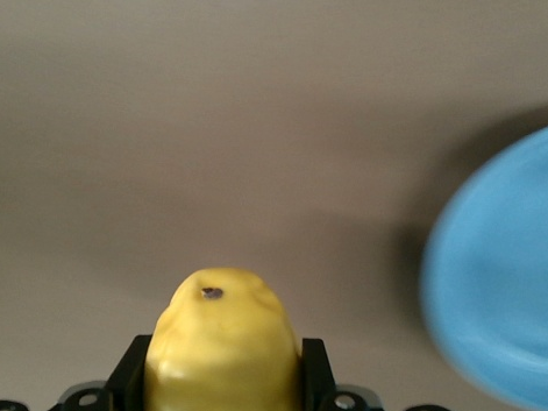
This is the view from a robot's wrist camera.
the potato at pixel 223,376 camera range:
0.126 m
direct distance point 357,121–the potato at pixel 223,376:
0.187 m
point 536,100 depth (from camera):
0.252 m
